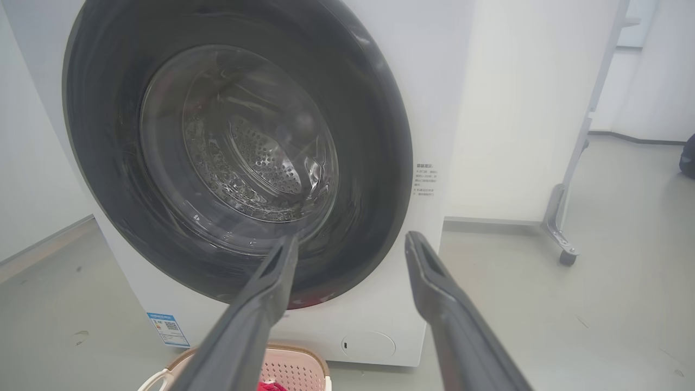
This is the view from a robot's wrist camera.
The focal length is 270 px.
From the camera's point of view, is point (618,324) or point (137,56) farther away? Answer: point (618,324)
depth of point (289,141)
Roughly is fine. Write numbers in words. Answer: forty-two centimetres
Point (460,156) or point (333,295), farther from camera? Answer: point (460,156)
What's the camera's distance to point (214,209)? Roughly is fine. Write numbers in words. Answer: forty-seven centimetres
